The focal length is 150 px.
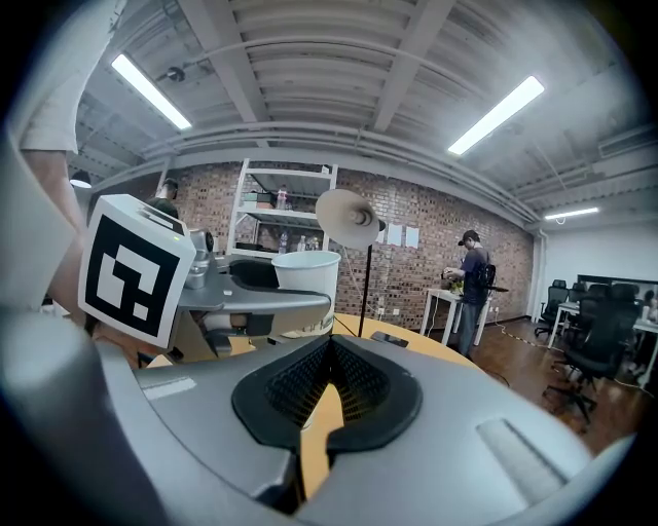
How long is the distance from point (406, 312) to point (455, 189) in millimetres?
2249

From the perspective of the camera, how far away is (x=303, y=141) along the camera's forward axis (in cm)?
171.5

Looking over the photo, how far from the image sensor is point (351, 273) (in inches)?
80.14

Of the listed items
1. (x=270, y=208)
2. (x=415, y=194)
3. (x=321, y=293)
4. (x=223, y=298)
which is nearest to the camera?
(x=223, y=298)

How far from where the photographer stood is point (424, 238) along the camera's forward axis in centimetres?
209.0

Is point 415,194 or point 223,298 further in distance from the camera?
point 415,194

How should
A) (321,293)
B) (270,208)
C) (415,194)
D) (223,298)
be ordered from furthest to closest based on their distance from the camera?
(415,194) > (270,208) > (321,293) > (223,298)

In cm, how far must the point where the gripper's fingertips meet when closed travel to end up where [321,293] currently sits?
4.3

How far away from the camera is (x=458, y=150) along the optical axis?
1.165 meters

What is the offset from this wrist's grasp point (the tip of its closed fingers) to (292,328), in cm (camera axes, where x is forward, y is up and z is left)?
(1.8, -0.6, 2.7)

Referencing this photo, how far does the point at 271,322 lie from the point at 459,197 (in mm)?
3207

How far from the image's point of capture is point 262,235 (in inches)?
76.63

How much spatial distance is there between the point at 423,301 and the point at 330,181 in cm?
209.6

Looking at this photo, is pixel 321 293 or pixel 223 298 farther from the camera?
pixel 321 293

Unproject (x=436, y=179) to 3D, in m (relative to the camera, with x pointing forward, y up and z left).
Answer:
(2.088, 1.321, -1.714)

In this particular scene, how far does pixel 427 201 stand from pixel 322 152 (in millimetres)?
1748

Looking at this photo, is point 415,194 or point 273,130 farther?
point 415,194

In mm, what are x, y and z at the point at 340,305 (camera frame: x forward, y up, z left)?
(2042, -625, -121)

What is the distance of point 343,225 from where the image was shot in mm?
381

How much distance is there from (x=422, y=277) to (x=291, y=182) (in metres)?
2.172

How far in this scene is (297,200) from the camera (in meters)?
1.983

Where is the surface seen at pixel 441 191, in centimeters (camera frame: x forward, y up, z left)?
(210.3, 111.5, -179.4)

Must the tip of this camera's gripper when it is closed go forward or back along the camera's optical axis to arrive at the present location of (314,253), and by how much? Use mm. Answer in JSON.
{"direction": "forward", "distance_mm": 85}

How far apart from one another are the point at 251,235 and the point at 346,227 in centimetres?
192.2

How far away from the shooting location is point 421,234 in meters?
2.086

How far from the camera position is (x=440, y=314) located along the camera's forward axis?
2.135m

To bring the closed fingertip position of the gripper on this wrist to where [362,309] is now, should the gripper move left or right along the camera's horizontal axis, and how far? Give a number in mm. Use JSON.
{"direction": "right", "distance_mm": 105}
